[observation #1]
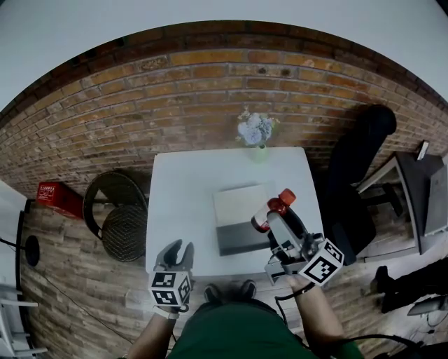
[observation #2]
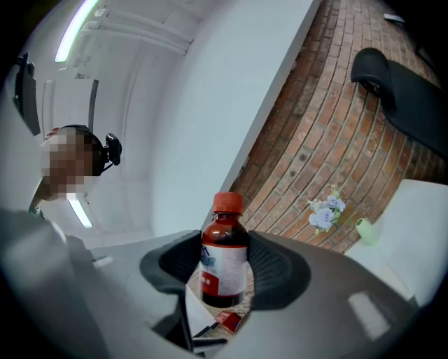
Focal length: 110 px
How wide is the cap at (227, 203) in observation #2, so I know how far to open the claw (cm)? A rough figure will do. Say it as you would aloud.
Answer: Two centimetres.
